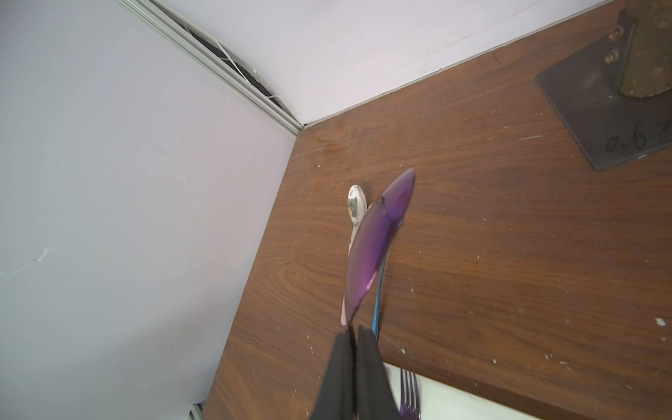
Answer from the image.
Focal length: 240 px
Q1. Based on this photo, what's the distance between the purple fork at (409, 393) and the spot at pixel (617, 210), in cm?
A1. roughly 25.4 centimetres

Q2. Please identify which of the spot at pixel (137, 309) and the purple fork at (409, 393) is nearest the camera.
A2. the purple fork at (409, 393)

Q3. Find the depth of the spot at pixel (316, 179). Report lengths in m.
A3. roughly 0.540 metres

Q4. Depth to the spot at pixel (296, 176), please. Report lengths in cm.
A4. roughly 61.4 centimetres

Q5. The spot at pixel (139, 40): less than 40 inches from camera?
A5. yes

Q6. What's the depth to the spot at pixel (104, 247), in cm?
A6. roughly 46.6 centimetres

